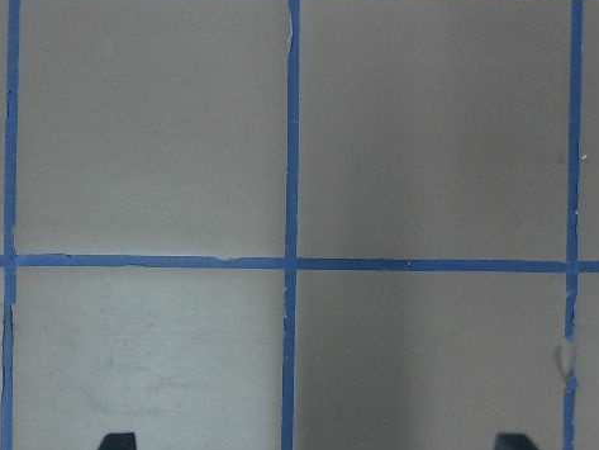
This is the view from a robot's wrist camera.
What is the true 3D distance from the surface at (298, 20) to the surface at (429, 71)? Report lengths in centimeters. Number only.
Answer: 11.7
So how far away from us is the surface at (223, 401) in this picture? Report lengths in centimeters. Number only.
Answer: 50.3
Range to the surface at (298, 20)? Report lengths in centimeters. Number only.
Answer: 49.2
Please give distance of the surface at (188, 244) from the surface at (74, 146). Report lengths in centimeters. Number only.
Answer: 12.5
